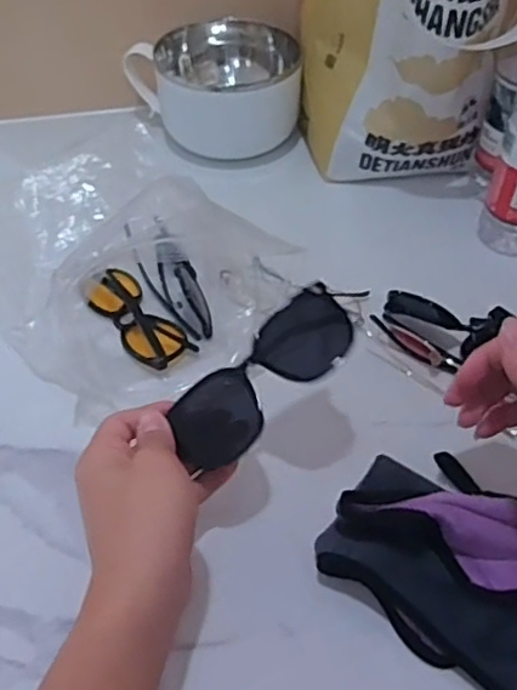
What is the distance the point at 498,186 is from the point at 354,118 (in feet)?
0.524

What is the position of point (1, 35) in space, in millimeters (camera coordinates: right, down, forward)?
(-284, -342, 784)

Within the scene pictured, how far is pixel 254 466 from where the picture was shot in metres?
0.493

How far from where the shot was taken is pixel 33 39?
0.801 metres

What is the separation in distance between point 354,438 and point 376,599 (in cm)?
12.7

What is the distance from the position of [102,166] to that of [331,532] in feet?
1.466

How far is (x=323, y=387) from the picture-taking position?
54.3 centimetres

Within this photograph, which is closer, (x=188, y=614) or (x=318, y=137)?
(x=188, y=614)

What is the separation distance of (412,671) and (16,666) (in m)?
0.233

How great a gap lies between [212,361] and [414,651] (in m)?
0.265

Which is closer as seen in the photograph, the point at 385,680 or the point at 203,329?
the point at 385,680

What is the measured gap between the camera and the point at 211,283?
0.620 meters

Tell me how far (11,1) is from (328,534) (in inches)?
26.40

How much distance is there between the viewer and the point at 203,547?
448 mm

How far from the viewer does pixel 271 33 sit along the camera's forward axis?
0.730m

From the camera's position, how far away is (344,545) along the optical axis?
41.9cm

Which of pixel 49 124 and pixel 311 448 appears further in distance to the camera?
pixel 49 124

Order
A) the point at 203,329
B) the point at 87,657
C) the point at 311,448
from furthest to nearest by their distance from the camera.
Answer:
1. the point at 203,329
2. the point at 311,448
3. the point at 87,657

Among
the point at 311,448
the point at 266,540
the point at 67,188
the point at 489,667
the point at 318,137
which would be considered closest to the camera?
the point at 489,667

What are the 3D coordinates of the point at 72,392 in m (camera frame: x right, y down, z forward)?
(-0.146, 0.038, 0.544)

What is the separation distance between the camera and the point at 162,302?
608 millimetres

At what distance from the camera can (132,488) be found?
0.352 meters

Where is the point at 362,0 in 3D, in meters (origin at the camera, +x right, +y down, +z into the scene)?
(0.096, -0.317, 0.646)
